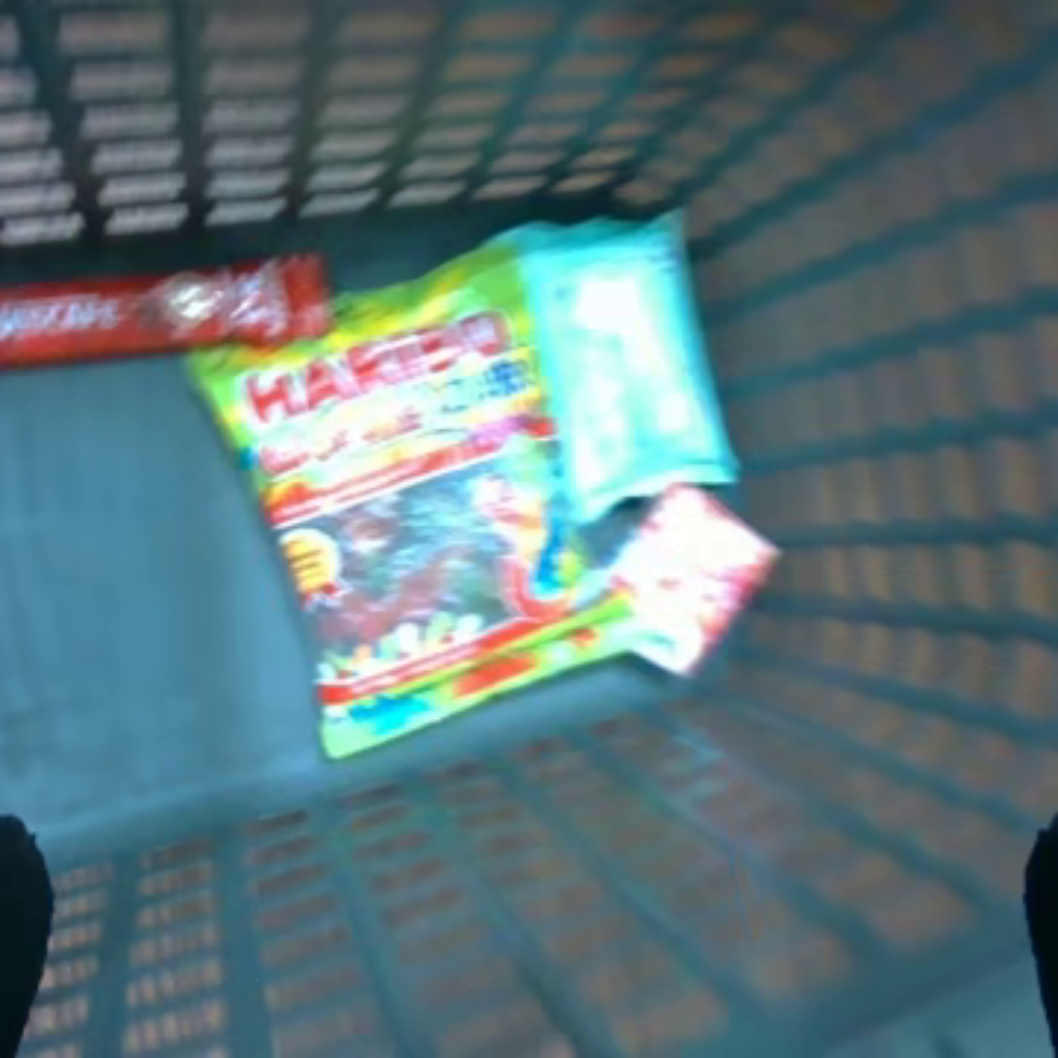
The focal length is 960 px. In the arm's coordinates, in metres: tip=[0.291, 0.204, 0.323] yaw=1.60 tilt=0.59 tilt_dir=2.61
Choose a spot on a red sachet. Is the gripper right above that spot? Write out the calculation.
Red sachet: at (257, 304)
Where the gripper would land: (287, 635)
Offset right in the image ≈ -0.015 m
Offset up in the image ≈ 0.129 m
Image right, in the arm's axes = (cos(yaw), sin(yaw)) = (cos(1.60), sin(1.60)) = (-0.029, 1.000)
Image up, in the arm's axes = (-sin(yaw), cos(yaw)) = (-1.000, -0.029)
Move = offset right * image right + offset up * image up = -0.015 * (-0.029, 1.000) + 0.129 * (-1.000, -0.029) = (-0.129, -0.019) m
New position = tip + move = (0.291, 0.204) + (-0.129, -0.019) = (0.162, 0.185) m
Length of the move = sqrt((-0.129)^2 + (-0.019)^2) = 0.130 m
Lined up (within 0.02 m)? 0.130 >= 0.02, so no
